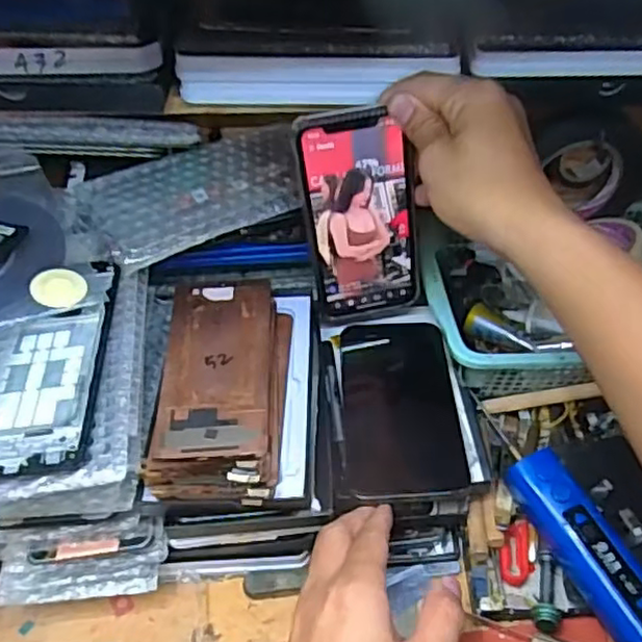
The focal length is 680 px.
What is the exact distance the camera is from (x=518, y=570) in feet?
1.390

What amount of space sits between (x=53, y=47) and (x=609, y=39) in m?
0.341

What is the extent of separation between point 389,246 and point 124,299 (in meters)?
0.183

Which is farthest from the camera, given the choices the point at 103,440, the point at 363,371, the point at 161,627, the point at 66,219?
the point at 363,371

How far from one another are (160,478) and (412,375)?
261mm

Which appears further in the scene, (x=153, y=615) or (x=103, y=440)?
(x=153, y=615)

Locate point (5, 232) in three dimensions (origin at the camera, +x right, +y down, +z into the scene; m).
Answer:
(-0.189, -0.052, 0.427)

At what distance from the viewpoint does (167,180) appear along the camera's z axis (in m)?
0.483

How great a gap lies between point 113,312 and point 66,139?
11.7 cm

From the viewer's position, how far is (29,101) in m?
0.439

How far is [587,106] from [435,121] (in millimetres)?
200

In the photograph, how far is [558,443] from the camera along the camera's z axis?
495 mm

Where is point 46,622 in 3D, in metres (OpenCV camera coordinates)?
(-0.169, 0.186, 0.416)

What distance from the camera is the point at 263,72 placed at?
44.7 cm

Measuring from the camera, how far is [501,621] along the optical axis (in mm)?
400

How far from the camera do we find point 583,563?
1.272ft

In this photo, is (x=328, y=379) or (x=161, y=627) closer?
(x=161, y=627)

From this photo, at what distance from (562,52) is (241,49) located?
0.203 meters

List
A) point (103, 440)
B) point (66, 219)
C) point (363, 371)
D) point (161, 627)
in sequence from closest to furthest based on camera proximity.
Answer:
point (103, 440)
point (161, 627)
point (66, 219)
point (363, 371)

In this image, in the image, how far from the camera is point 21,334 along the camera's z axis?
0.404 meters

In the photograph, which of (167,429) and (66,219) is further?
(66,219)

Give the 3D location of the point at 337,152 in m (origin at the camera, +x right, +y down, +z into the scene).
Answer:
(0.011, -0.107, 0.443)

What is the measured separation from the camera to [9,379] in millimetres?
390
